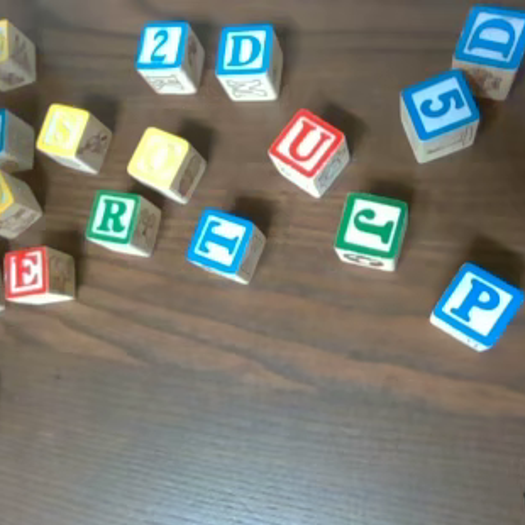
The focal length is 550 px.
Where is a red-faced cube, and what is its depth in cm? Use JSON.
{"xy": [309, 151], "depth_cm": 28.5}
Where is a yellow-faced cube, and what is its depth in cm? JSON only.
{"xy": [165, 168], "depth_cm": 31.1}
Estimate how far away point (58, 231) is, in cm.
36.1
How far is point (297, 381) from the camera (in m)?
0.301
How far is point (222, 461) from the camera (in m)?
0.307
